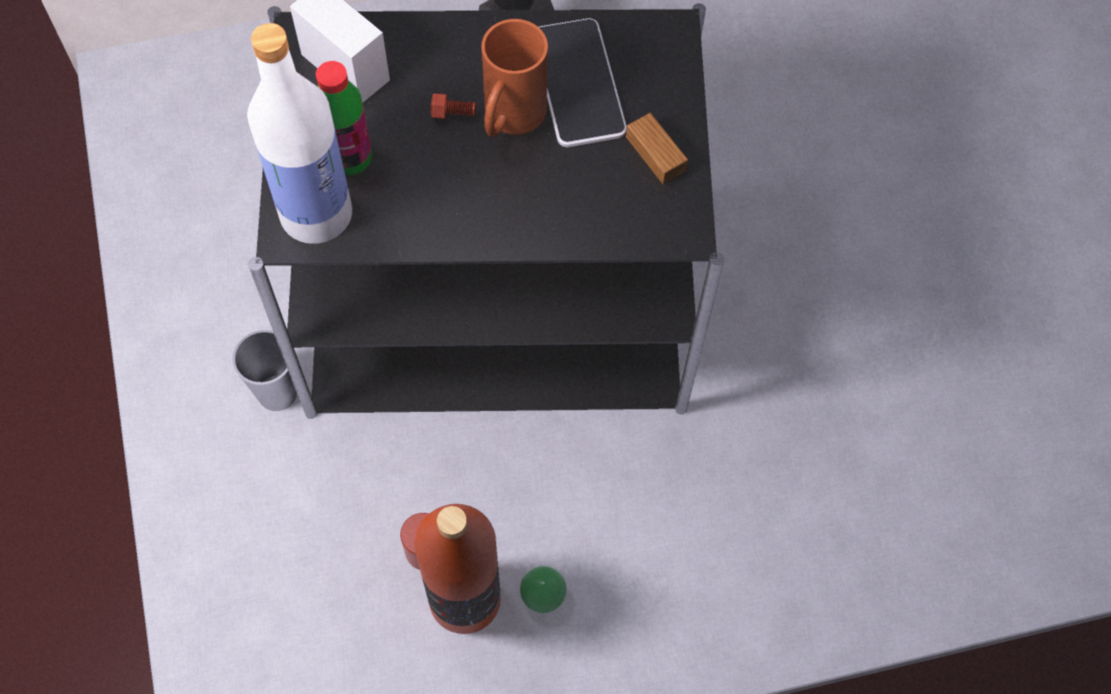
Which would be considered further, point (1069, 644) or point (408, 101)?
point (1069, 644)

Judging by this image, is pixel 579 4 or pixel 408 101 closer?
pixel 408 101

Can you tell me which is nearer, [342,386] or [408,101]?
[408,101]

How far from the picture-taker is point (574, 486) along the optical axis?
185.3 cm

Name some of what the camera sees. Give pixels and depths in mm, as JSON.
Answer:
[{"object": "box", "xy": [342, 42], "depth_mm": 1523}, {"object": "cup", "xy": [264, 366], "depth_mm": 1878}]

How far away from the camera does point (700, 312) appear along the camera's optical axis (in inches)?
64.04

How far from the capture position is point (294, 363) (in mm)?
1728

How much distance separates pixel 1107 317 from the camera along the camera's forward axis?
1961mm

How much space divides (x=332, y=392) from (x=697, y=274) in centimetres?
51.1

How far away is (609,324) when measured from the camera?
67.51 inches

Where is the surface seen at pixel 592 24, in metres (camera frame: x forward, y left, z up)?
(1.632, -0.041, 0.358)

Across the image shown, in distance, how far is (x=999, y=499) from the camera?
1853 mm

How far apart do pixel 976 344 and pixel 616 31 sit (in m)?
0.673

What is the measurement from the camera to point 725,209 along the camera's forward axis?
2.022 metres

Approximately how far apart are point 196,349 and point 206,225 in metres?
0.184

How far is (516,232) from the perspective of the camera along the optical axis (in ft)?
5.024

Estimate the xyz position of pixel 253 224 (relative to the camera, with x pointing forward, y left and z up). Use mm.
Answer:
(2003, 413, 167)

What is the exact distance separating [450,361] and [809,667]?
1.950ft
